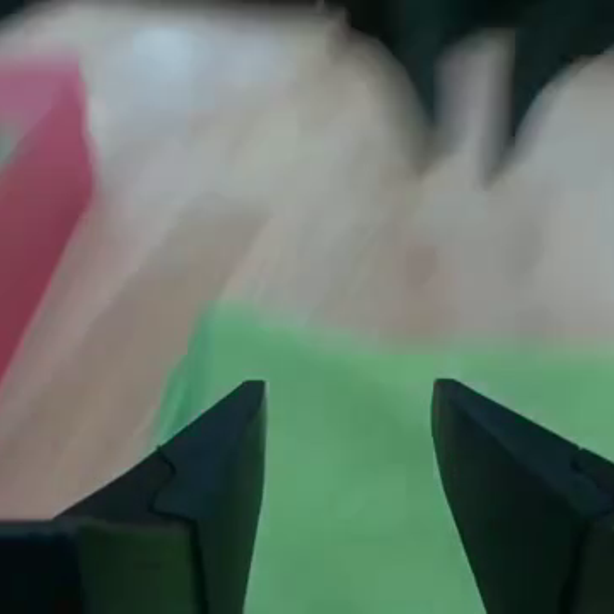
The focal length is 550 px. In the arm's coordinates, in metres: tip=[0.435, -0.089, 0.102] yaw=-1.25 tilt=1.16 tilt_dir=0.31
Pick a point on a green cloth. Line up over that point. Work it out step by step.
Green cloth: at (359, 551)
Where the gripper would land: (323, 595)
Offset right in the image ~ 0.013 m
Offset up in the image ~ 0.014 m
Image right, in the arm's axes = (cos(yaw), sin(yaw)) = (cos(-1.25), sin(-1.25)) = (0.315, -0.949)
Image up, in the arm's axes = (-sin(yaw), cos(yaw)) = (0.949, 0.315)
Move = offset right * image right + offset up * image up = 0.013 * (0.315, -0.949) + 0.014 * (0.949, 0.315) = (0.017, -0.008) m
New position = tip + move = (0.435, -0.089) + (0.017, -0.008) = (0.452, -0.097) m
Distance to move = sqrt(0.017**2 + (-0.008)**2) = 0.019 m
Lined up already (within 0.02 m)? 0.019 < 0.02, so yes
